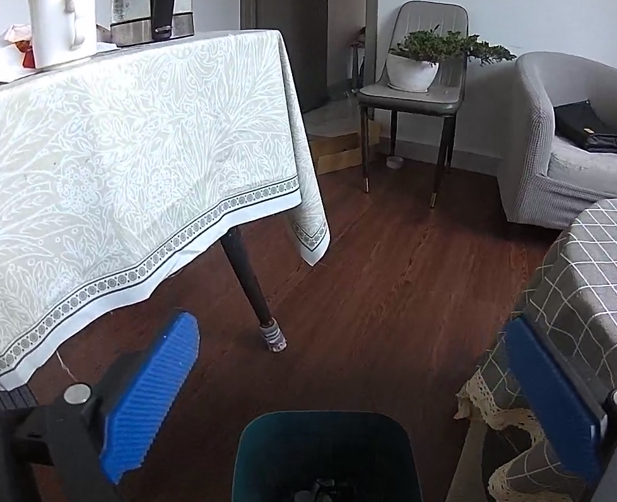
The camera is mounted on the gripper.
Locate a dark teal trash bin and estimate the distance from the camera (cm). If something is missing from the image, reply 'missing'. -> 328,487, 59.6 centimeters
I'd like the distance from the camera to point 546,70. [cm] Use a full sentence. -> From where the picture was taken, point 546,70 is about 124.4 centimeters away.
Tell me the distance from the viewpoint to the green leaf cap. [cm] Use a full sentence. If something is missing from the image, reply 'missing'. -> missing
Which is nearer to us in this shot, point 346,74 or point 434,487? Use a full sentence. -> When point 346,74 and point 434,487 are compared by distance to the camera, the closer is point 434,487.
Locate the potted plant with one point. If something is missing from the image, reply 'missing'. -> 418,64
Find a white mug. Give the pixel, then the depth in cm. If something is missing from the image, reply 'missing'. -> 62,14, 29.6 centimeters
